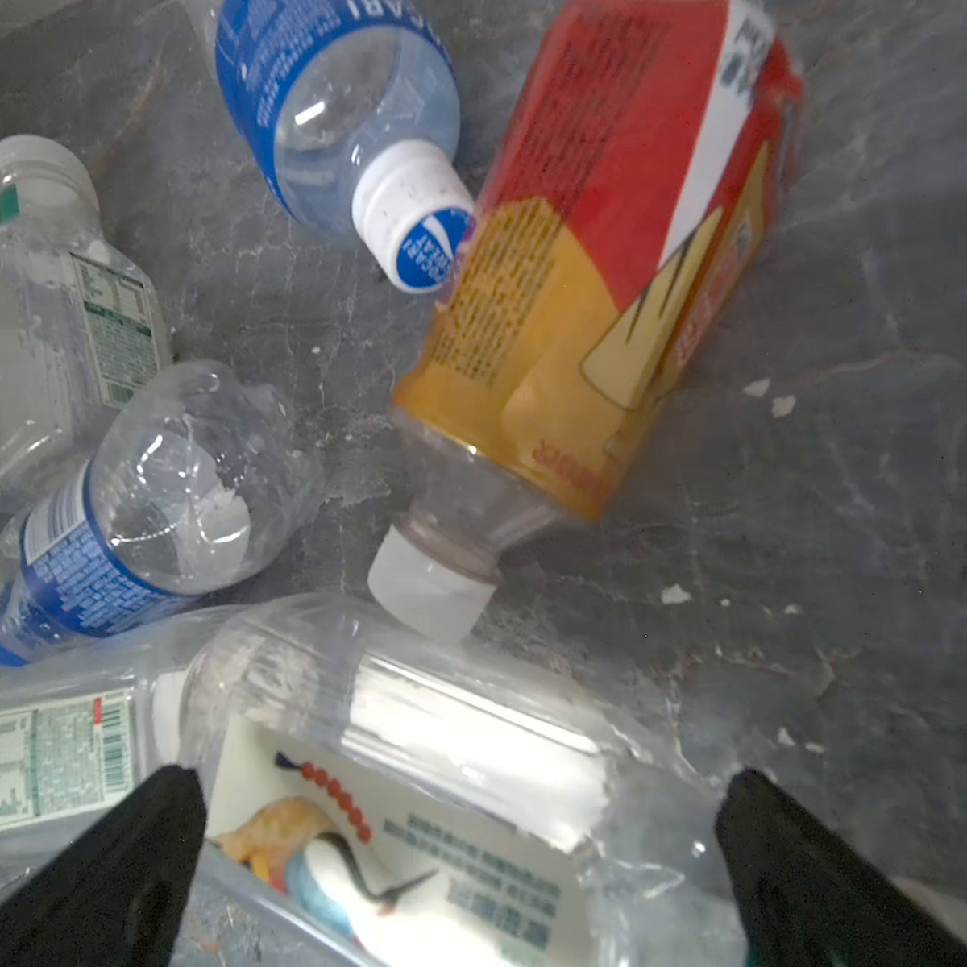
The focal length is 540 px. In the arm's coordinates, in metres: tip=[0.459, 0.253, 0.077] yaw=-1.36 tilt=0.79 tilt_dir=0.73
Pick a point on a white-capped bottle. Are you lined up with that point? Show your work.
White-capped bottle: at (67, 330)
Where the gripper would land if lowered straight down: (461, 788)
Offset right in the image ~ -0.161 m
Offset up in the image ~ 0.120 m
Image right, in the arm's axes = (cos(yaw), sin(yaw)) = (cos(-1.36), sin(-1.36)) = (0.209, -0.978)
Image up, in the arm's axes = (-sin(yaw), cos(yaw)) = (0.978, 0.209)
Move = offset right * image right + offset up * image up = -0.161 * (0.209, -0.978) + 0.120 * (0.978, 0.209) = (0.084, 0.183) m
Goal = tip + move = (0.459, 0.253) + (0.084, 0.183) = (0.543, 0.436) m
Distance to move = sqrt(0.084**2 + 0.183**2) = 0.201 m
Lined up (within 0.02 m)? 0.201 >= 0.02, so no
